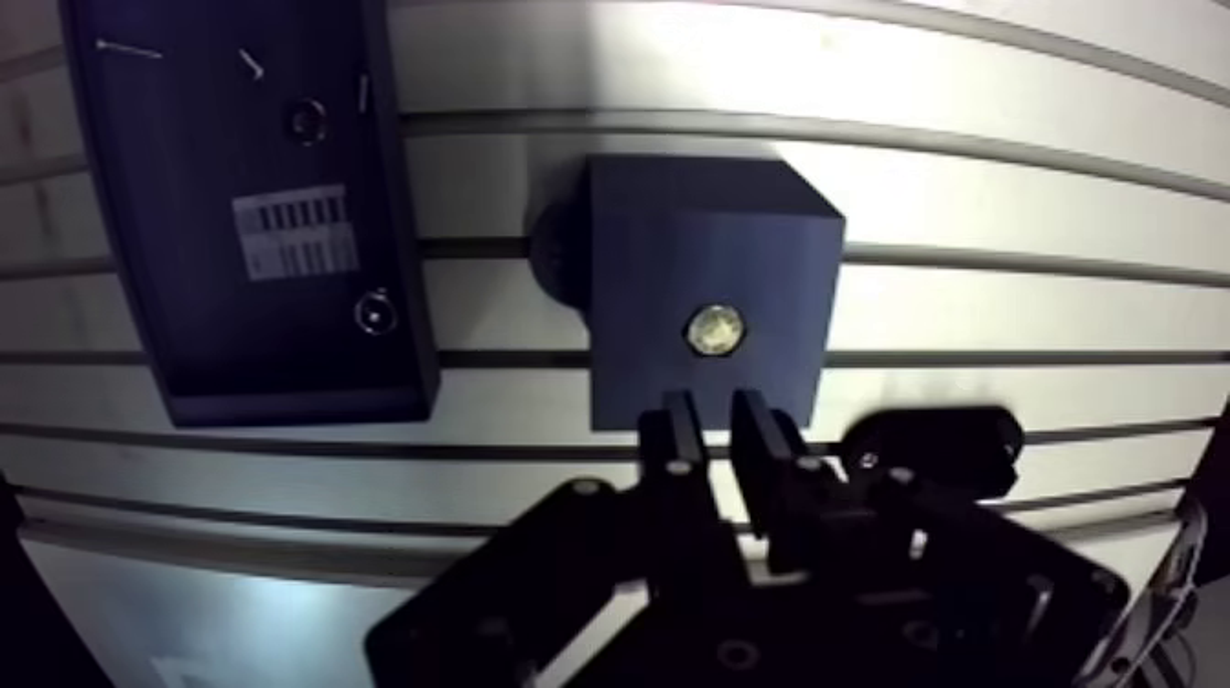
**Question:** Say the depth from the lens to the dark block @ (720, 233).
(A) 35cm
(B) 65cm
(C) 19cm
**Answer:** (C) 19cm

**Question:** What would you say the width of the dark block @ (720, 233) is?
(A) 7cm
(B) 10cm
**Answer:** (A) 7cm

